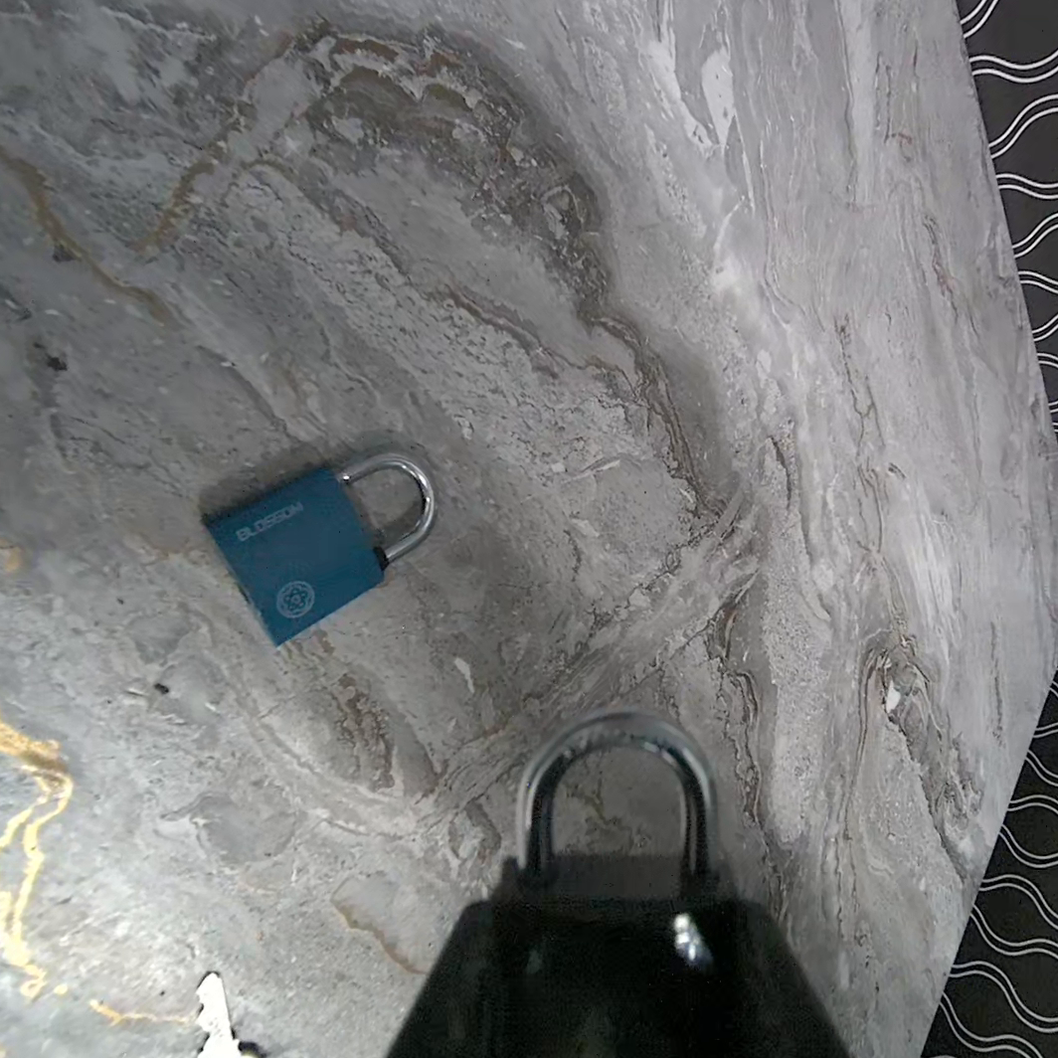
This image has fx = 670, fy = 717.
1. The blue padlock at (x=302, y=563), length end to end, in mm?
approximately 64 mm
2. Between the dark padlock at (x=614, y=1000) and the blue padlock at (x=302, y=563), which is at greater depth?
the blue padlock
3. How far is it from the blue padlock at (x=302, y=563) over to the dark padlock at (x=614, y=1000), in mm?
approximately 146 mm
